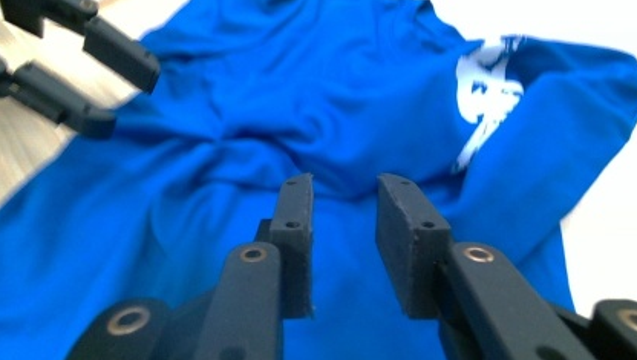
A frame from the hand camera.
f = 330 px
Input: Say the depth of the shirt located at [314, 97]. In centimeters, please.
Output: In camera coordinates, the shirt located at [314, 97] has a depth of 20.3 centimeters.
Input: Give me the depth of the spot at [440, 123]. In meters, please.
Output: Seen from the camera, the spot at [440, 123] lies at a depth of 0.172 meters.
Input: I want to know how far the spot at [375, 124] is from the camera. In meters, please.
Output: The estimated depth of the spot at [375, 124] from the camera is 0.178 meters.
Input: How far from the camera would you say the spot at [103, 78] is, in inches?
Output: The spot at [103, 78] is at a depth of 9.7 inches.
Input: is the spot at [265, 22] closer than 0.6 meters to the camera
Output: yes
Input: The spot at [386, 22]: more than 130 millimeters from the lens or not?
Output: yes
